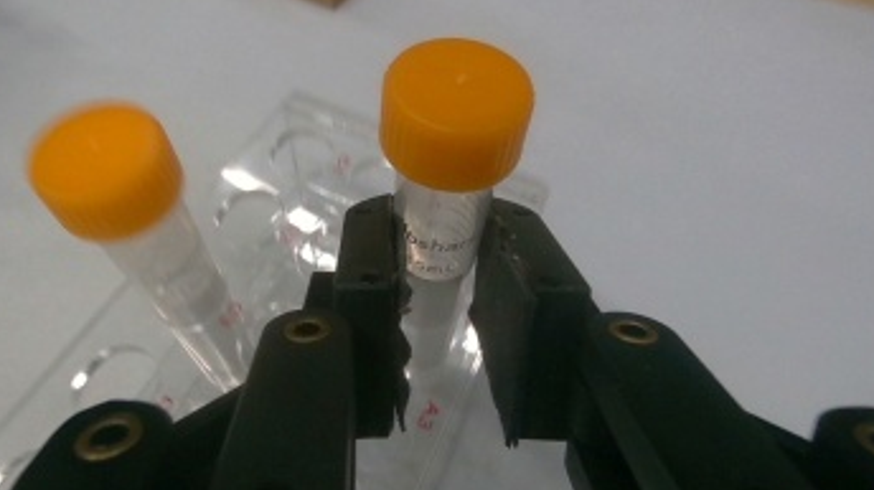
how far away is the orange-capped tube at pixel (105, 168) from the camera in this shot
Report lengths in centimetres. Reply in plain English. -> The distance from the camera to the orange-capped tube at pixel (105, 168) is 8 centimeters.
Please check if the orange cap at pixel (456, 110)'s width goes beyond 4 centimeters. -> no
